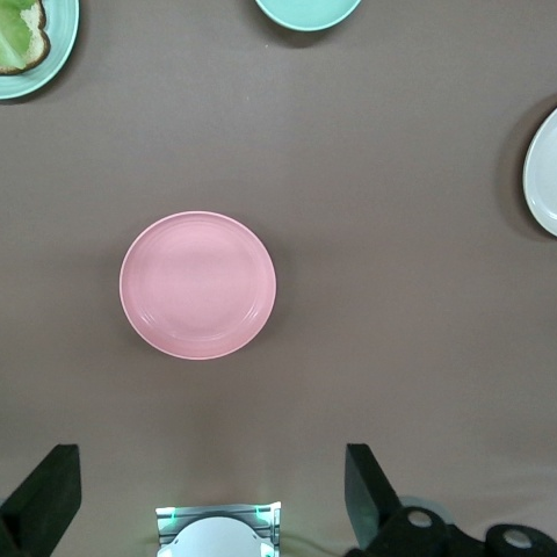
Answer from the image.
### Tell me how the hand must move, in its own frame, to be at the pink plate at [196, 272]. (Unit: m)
Left by 0.051 m, up by 0.040 m and forward by 0.429 m.

